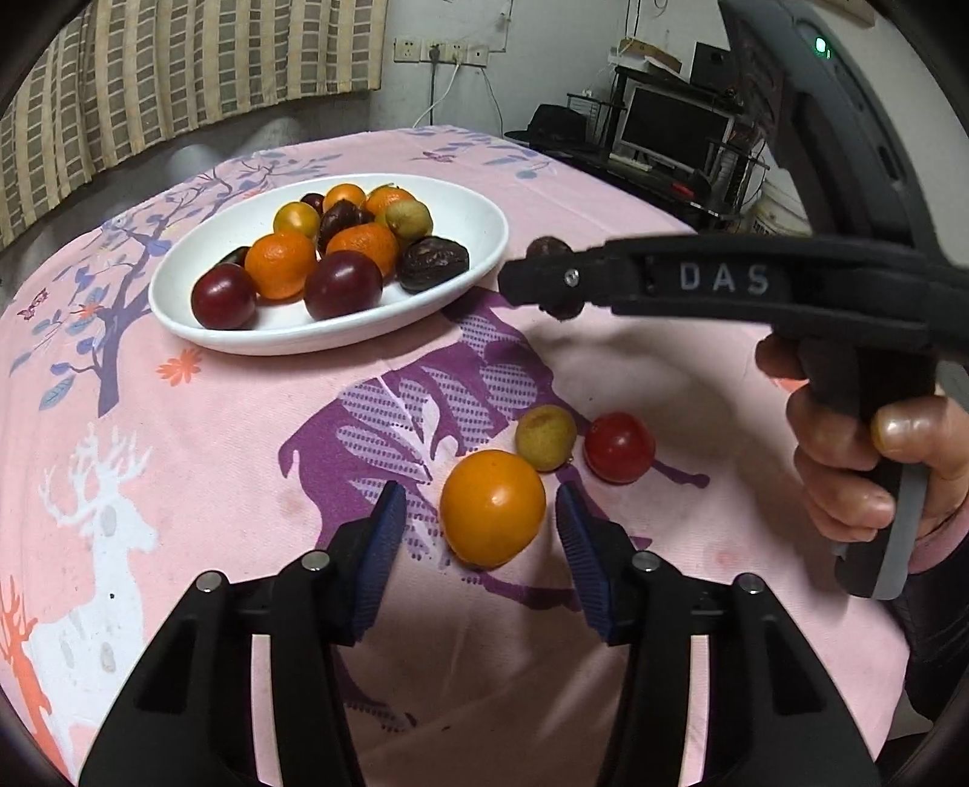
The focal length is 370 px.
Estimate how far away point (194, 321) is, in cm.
17.4
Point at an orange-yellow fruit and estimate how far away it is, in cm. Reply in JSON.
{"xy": [492, 507], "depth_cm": 10.5}
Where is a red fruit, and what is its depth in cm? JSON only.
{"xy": [619, 447], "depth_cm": 13.4}
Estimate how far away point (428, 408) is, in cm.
16.5
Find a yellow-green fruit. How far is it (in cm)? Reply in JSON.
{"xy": [545, 437], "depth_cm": 13.8}
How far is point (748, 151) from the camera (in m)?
0.723
